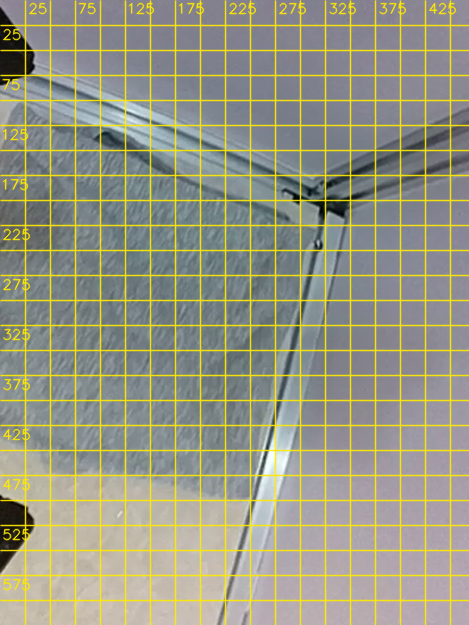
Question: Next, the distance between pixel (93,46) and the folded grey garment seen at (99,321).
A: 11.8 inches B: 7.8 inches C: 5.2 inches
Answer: B

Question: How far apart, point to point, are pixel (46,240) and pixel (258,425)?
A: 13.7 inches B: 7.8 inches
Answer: B

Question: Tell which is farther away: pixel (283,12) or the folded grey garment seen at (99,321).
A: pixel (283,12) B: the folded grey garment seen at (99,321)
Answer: B

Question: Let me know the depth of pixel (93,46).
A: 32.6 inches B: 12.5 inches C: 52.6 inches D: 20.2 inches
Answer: B

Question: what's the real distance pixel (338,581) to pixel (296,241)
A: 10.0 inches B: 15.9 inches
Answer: A

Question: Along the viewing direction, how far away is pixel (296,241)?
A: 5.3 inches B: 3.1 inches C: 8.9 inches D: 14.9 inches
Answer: D

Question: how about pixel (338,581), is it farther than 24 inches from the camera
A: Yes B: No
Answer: B

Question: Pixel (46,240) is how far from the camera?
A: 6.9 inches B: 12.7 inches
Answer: B

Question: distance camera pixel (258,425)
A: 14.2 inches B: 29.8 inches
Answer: A

